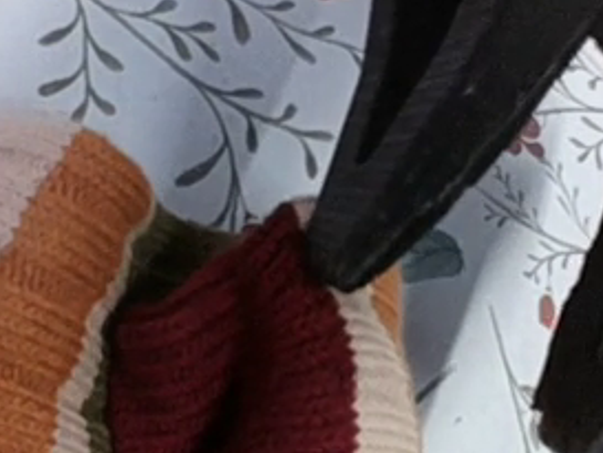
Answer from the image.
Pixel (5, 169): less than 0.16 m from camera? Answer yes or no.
Yes
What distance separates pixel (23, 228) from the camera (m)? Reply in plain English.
The camera depth at pixel (23, 228) is 0.095 m.
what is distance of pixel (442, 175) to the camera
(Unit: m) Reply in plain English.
As far as I can tell, pixel (442, 175) is 0.083 m from the camera.
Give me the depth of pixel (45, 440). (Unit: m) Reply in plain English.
The distance between the lens and pixel (45, 440) is 0.089 m.
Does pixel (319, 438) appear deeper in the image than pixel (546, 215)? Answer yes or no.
No
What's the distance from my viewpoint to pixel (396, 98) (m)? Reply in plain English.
The z-distance from the camera to pixel (396, 98) is 0.103 m.
